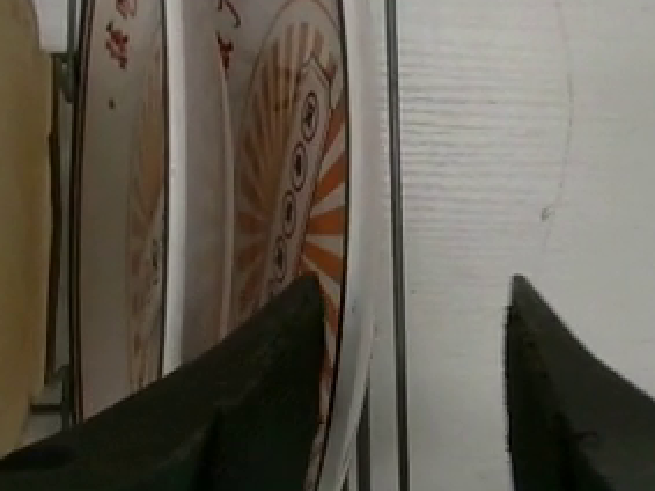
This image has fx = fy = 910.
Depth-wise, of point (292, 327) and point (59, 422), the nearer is point (292, 327).
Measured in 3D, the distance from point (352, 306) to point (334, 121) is 1.2 inches.
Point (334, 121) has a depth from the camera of 5.8 inches.
